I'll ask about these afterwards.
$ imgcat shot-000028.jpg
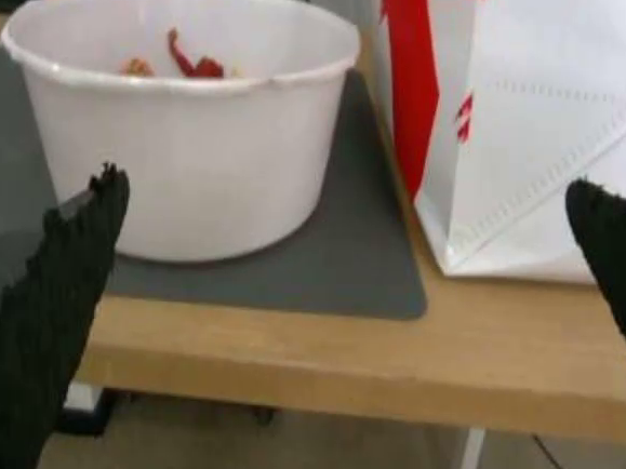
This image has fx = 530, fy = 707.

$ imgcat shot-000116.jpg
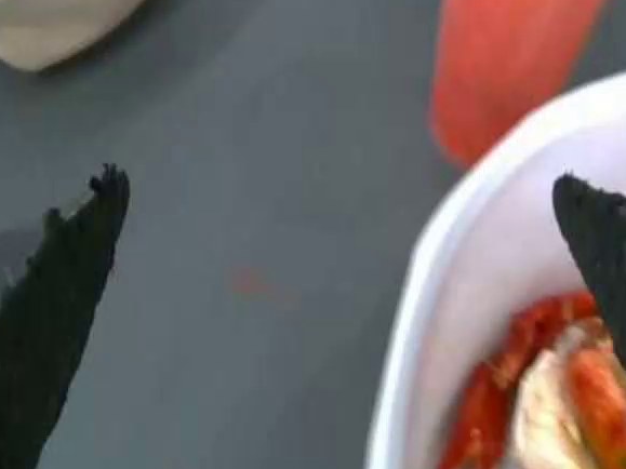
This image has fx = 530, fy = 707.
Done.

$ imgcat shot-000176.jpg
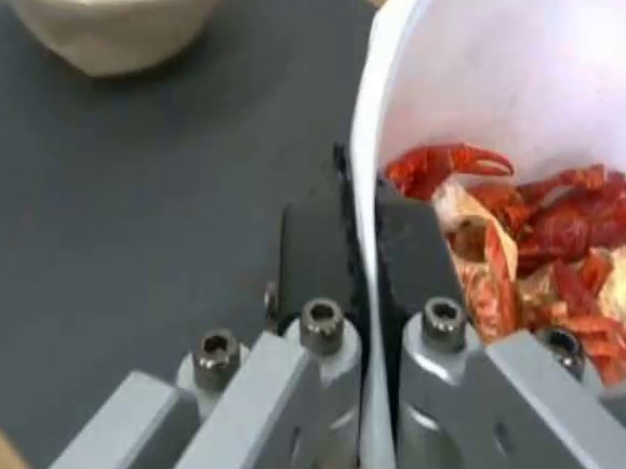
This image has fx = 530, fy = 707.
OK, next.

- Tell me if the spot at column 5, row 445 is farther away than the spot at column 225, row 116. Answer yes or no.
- No.
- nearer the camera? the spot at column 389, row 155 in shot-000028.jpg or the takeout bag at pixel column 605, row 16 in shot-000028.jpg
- The takeout bag at pixel column 605, row 16 in shot-000028.jpg.
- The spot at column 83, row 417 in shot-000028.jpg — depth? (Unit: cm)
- About 121 cm.
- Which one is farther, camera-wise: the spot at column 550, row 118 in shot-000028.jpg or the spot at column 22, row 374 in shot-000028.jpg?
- The spot at column 550, row 118 in shot-000028.jpg.
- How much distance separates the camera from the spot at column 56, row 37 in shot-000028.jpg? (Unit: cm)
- About 37 cm.
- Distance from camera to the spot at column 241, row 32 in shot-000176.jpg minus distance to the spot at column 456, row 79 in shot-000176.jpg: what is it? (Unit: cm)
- About 20 cm.
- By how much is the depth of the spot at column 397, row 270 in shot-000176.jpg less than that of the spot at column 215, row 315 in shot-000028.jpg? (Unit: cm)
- 20 cm.
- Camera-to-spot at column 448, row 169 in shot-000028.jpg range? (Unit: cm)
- About 33 cm.
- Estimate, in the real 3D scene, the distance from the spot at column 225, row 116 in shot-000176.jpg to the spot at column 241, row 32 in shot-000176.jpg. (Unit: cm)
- About 8 cm.
